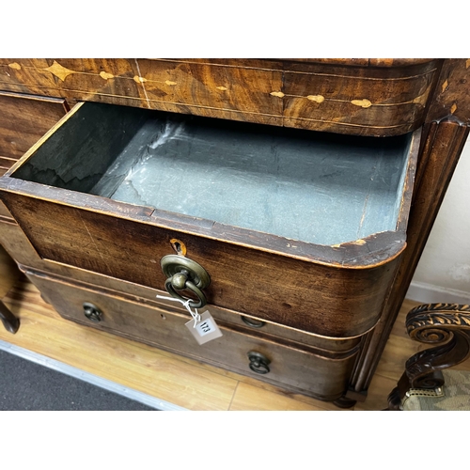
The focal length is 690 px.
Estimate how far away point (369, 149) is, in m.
0.914
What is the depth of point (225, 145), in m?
0.967
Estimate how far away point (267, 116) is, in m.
0.797
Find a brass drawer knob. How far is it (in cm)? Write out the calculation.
Pixel: (185, 278)
Opposite edges: (165, 256), (206, 303)
Size in pixels = √((206 − 165)² + (303 − 256)²) = 62 px
Real size ≈ 7.0 cm
Distance from the camera = focal length × real size / size in pixels = 690 × 7.0 / 62 = 77.9 cm
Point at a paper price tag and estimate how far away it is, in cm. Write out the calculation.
Pixel: (204, 328)
Opposite edges: (185, 324), (221, 332)
Size in pixels = √((221 − 185)² + (332 − 324)²) = 37 px
Real size ≈ 4.9 cm
Distance from the camera = focal length × real size / size in pixels = 690 × 4.9 / 37 = 91.4 cm
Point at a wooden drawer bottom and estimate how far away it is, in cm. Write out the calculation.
Pixel: (212, 352)
Opposite edges: (26, 274), (345, 383)
Size in pixels = √((345 − 26)² + (383 − 274)²) = 337 px
Real size ≈ 51.2 cm
Distance from the camera = focal length × real size / size in pixels = 690 × 51.2 / 337 = 104.8 cm
